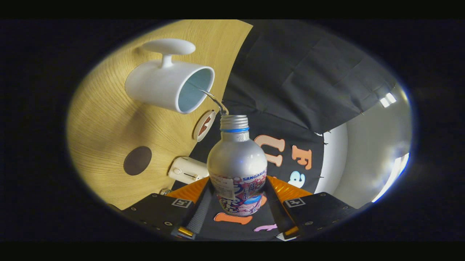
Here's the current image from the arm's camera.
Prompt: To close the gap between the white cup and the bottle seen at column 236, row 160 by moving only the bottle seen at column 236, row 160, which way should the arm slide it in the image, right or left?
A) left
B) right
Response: A)

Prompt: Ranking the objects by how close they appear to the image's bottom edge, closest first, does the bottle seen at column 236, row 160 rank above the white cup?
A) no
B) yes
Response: B)

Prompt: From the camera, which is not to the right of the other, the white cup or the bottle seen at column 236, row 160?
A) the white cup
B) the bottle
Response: A)

